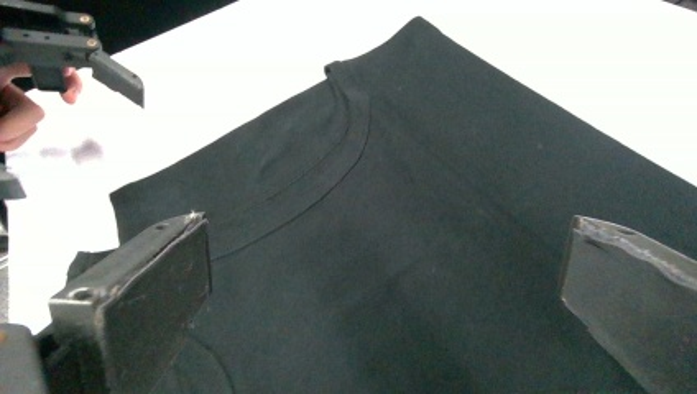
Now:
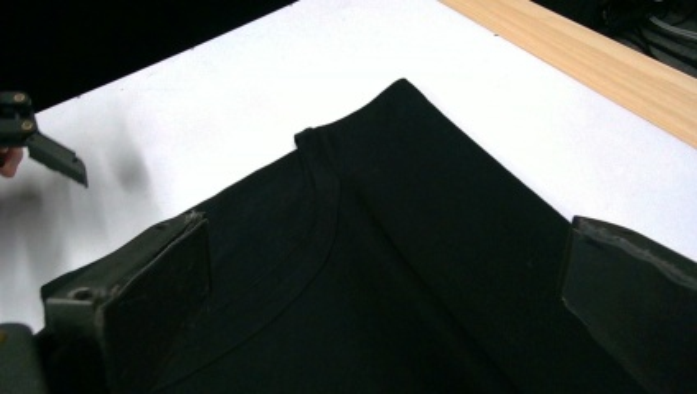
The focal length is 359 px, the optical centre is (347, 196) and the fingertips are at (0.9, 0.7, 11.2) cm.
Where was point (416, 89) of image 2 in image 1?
[432, 25]
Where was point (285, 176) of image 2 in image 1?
[318, 99]
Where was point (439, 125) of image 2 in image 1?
[456, 53]
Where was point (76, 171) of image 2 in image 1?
[135, 87]
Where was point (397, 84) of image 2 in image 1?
[414, 22]
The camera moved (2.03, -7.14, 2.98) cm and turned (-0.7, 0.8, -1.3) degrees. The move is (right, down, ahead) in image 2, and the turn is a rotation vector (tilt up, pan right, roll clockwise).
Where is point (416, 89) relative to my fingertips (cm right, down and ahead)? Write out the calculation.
Match in image 1: (432, 25)
Lens distortion: small
With the camera's turn undone = (432, 25) rotated by (0.7, -0.8, 1.3) degrees = (431, 22)
Disparity in y = 22 − 89 = -67 px
Pixels from centre = 22 − 196 = -174 px
Depth = (focal length × move down − pixels from centre × move ahead) / disparity = (359 × (-7.14) − (-174) × 2.98) / (-67) = (-2563.26 − (-518.52)) / (-67) = -2044.74 / (-67) = 30.5 cm
Right of the camera ≈ 5.9 cm
Down from the camera ≈ -9.2 cm
From the fingertips = (right, down, depth) − fingertips = (5.9, -9.2, 30.5) − (0.9, 0.7, 11.2) = (5.0, -9.9, 19.3) cm
Between the fingers? no
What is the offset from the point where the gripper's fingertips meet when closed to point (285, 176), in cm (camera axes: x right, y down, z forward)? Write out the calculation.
Match in image 1: (318, 99)
Lens distortion: small
With the camera's turn undone = (318, 99) rotated by (0.7, -0.8, 1.3) degrees = (315, 93)
Disparity in y = 93 − 176 = -83 px
Pixels from centre = 93 − 196 = -103 px
Depth = (focal length × move down − pixels from centre × move ahead) / disparity = (359 × (-7.14) − (-103) × 2.98) / (-83) = (-2563.26 − (-306.94)) / (-83) = -2256.32 / (-83) = 27.2 cm
Right of the camera = (x − centre x) × depth / focal length = (285 − 347) × 27.2 / 359 = -4.7 cm
Down from the camera = (y − centre y) × depth / focal length = (176 − 196) × 27.2 / 359 = -1.5 cm
From the fingertips = (right, down, depth) − fingertips = (-4.7, -1.5, 27.2) − (0.9, 0.7, 11.2) = (-5.6, -2.2, 16.0) cm
Between the fingers? no
